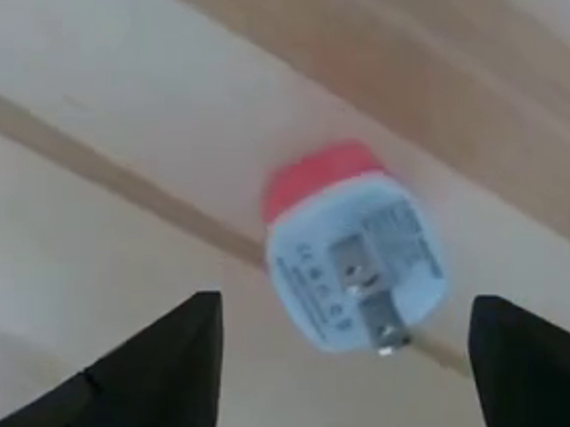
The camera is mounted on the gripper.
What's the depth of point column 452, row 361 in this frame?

around 161 mm

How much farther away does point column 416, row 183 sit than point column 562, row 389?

around 67 mm

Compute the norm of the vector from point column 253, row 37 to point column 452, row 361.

around 92 mm

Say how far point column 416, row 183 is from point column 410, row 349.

around 43 mm

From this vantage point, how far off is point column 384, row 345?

around 115 mm

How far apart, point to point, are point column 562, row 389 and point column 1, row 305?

around 119 mm

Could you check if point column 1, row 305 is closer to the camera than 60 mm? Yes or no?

no

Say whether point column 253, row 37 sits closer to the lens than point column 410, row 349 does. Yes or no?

yes

